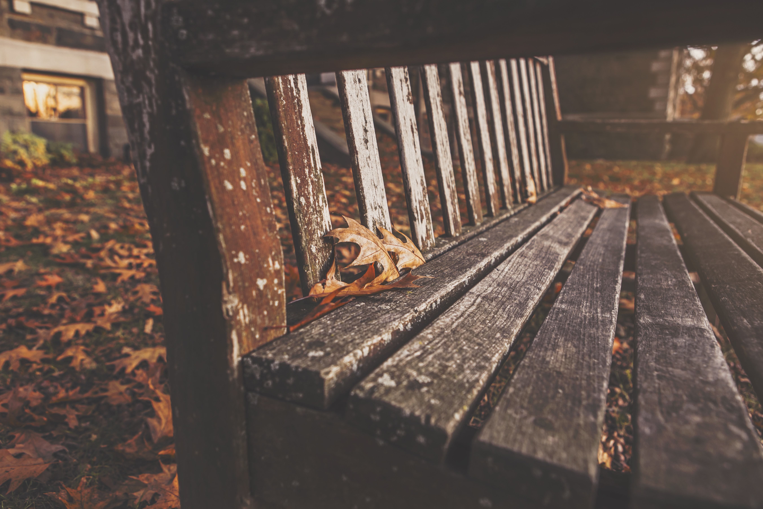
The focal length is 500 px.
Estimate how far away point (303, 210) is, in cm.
74.1
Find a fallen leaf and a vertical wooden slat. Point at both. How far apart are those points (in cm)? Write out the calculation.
Fallen leaf: at (366, 248), depth ≈ 81.3 cm
Vertical wooden slat: at (301, 176), depth ≈ 74.4 cm
Difference across the image ≈ 14.1 cm
Depth difference = 81.3 − 74.4 = 6.9 cm
Total distance = √(difference across the image² + depth difference²) = √(14.1² + 6.9²) = 15.7 cm
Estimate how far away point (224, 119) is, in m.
0.581
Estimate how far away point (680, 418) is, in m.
0.496
